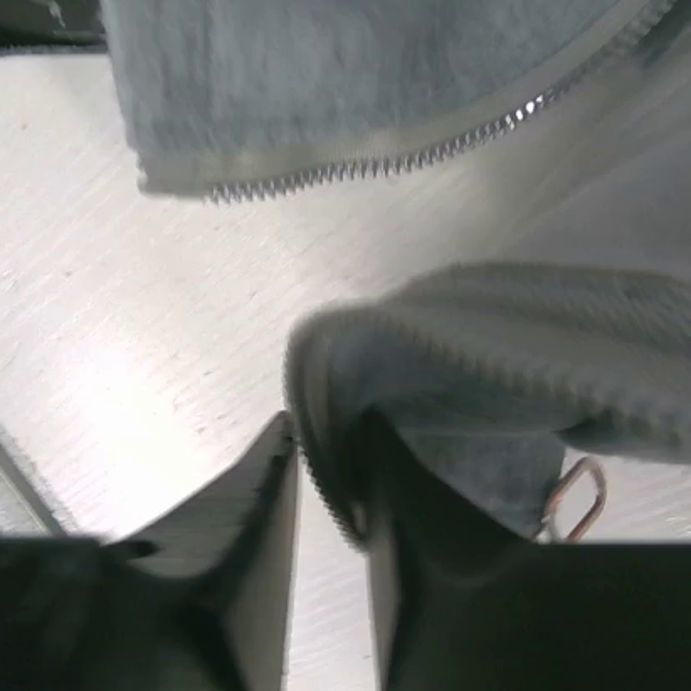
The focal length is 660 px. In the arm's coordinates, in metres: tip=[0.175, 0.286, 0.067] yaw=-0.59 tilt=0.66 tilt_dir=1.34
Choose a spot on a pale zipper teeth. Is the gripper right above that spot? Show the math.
Pale zipper teeth: at (621, 39)
Spot straight below the gripper: (330, 425)
Offset right in the picture: about 0.059 m
Offset up in the picture: about 0.086 m
Picture right, in the arm's axes = (cos(yaw), sin(yaw)) = (cos(-0.59), sin(-0.59)) = (0.831, -0.556)
Picture up, in the arm's axes = (-sin(yaw), cos(yaw)) = (0.556, 0.831)
Move = offset right * picture right + offset up * picture up = 0.059 * (0.831, -0.556) + 0.086 * (0.556, 0.831) = (0.097, 0.039) m
Goal = tip + move = (0.175, 0.286) + (0.097, 0.039) = (0.272, 0.325) m
Length of the move = sqrt(0.097^2 + 0.039^2) = 0.105 m
Lined up (within 0.02 m)? 0.105 >= 0.02, so no
